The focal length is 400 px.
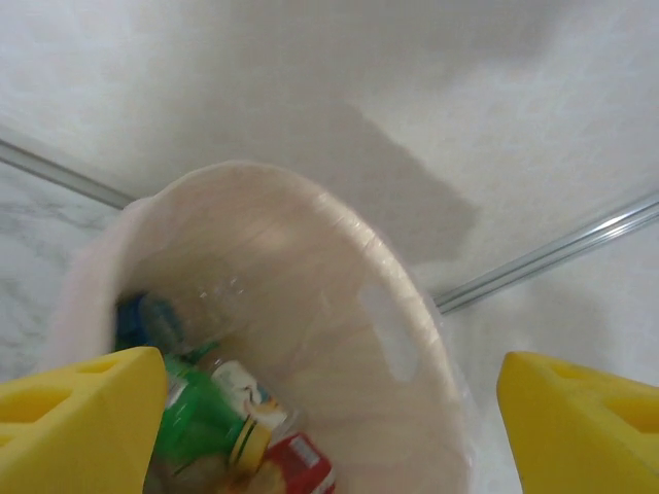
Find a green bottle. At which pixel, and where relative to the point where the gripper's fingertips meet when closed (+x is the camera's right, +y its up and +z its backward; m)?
[196, 422], offset (-0.091, -0.091, -0.177)

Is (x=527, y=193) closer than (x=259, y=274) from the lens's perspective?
No

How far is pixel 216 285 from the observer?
373 millimetres

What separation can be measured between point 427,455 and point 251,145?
1.267 feet

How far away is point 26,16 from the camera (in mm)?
363

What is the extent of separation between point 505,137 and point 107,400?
54.9cm

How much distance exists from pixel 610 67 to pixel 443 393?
0.411 m

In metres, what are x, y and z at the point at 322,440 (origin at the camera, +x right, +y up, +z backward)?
(-0.005, -0.171, -0.351)

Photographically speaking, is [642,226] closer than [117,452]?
No

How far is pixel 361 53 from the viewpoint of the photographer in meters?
0.412

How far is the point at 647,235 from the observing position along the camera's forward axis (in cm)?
65.9

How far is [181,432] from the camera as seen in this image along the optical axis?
0.265 meters

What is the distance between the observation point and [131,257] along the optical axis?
6.83 inches

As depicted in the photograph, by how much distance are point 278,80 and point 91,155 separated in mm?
259

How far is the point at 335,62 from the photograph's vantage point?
0.417 m

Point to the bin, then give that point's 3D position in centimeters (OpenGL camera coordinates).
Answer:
(309, 298), at (-1.8, -5.0, -37.9)

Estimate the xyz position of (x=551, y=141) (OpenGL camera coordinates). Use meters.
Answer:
(0.297, 0.138, -0.532)

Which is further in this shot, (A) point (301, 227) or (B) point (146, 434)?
(A) point (301, 227)

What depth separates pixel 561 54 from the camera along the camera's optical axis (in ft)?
1.402
